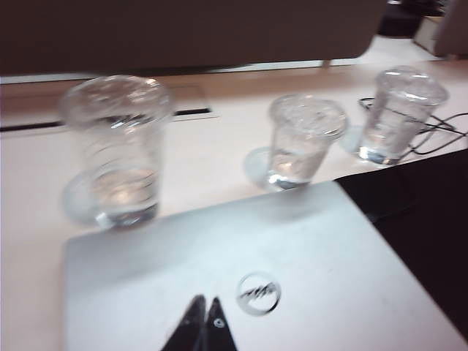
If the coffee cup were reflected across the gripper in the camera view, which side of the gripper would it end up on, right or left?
left

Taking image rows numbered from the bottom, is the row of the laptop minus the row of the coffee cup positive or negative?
negative

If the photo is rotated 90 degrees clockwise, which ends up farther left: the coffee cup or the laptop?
the laptop

